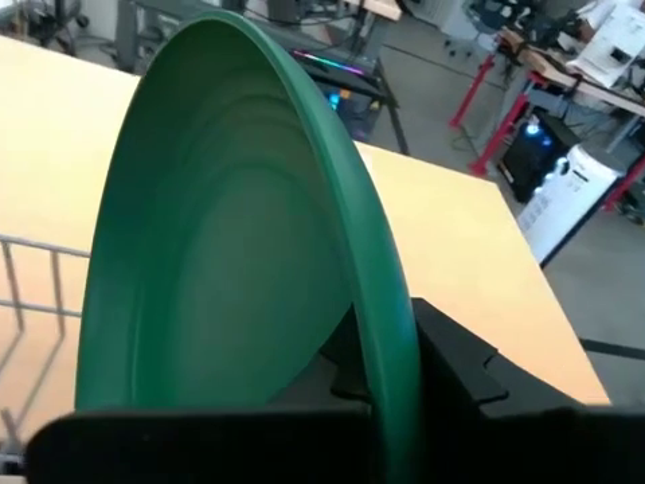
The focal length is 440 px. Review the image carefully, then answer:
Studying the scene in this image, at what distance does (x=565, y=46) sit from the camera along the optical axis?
2845mm

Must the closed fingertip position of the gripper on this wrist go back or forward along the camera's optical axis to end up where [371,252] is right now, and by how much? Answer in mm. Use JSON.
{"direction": "back", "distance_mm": 31}

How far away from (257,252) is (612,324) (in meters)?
2.46

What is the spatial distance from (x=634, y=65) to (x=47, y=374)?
3.64 meters

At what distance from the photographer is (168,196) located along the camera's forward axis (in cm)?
22.5

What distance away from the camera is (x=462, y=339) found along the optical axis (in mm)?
78

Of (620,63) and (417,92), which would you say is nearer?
(620,63)

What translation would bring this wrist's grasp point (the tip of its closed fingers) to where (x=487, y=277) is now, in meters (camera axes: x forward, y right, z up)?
(0.680, 0.288, -0.047)

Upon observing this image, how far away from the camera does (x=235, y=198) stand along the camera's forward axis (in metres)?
0.19

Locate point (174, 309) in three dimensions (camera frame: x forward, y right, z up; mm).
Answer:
(228, -75, -35)

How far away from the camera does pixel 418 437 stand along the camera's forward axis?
66 millimetres

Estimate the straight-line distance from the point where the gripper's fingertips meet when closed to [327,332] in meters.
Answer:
0.03

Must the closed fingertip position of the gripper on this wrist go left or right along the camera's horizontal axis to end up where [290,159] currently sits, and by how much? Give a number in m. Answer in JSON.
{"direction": "left", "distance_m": 0.030}

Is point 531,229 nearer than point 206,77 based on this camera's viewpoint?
No

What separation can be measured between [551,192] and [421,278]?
0.71m

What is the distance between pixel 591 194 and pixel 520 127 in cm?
207.5

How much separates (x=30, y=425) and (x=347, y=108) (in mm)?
1906

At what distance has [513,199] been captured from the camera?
280.4 centimetres

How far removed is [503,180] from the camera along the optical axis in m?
2.94

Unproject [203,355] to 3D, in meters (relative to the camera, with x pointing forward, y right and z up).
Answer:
(0.202, -0.053, -0.052)

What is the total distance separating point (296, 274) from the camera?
0.500ft

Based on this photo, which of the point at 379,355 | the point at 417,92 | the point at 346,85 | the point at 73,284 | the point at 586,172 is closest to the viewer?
the point at 379,355

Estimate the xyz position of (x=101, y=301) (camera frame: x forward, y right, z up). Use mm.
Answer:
(244, -119, -32)

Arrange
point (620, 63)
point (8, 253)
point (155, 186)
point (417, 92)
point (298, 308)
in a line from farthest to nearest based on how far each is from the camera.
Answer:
1. point (417, 92)
2. point (620, 63)
3. point (8, 253)
4. point (155, 186)
5. point (298, 308)

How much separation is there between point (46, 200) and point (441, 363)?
652 millimetres

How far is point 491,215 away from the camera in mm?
974

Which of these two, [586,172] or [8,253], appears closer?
[8,253]
